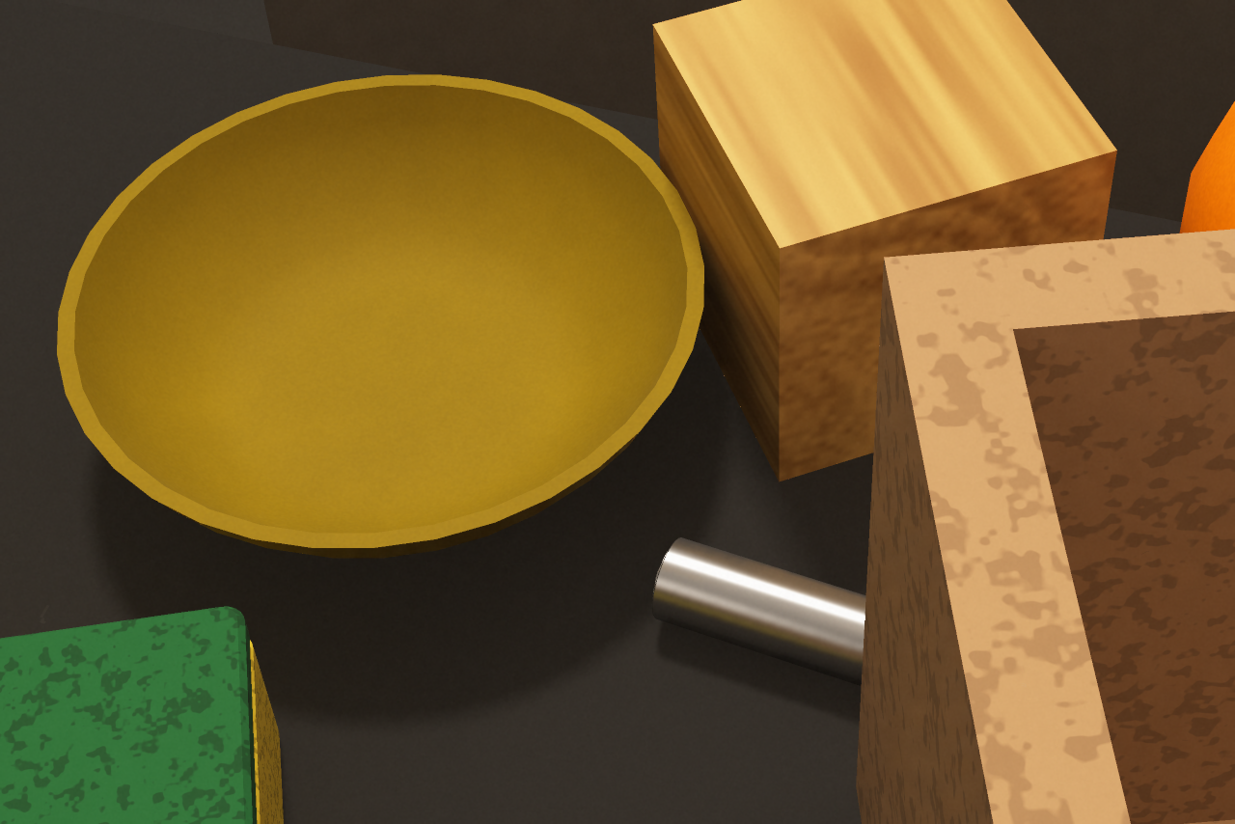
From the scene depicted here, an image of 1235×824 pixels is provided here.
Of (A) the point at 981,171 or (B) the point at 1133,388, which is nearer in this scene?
(B) the point at 1133,388

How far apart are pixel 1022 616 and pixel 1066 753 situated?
0.055ft

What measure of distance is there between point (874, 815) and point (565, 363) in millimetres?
117

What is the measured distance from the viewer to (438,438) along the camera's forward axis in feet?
1.34

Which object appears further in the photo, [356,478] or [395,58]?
[395,58]

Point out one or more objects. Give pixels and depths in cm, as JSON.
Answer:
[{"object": "battery", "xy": [761, 609], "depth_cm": 36.9}, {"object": "block", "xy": [855, 181], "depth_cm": 36.6}]

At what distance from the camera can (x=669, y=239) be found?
407 mm

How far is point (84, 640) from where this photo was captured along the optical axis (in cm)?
34.5

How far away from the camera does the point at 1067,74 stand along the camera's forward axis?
763 millimetres

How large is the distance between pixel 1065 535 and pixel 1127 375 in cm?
3.1

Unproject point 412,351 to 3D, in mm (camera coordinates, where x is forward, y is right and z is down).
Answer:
(421, -38, -11)

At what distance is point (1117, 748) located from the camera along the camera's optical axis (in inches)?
13.09

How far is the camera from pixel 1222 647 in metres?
0.31

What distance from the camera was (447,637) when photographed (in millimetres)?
384

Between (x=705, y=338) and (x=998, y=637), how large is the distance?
7.69 inches

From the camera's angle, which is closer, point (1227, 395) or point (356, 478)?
point (1227, 395)

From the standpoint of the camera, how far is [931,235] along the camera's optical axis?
1.206 ft

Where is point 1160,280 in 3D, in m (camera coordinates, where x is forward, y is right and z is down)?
(0.265, 0.063, -0.015)
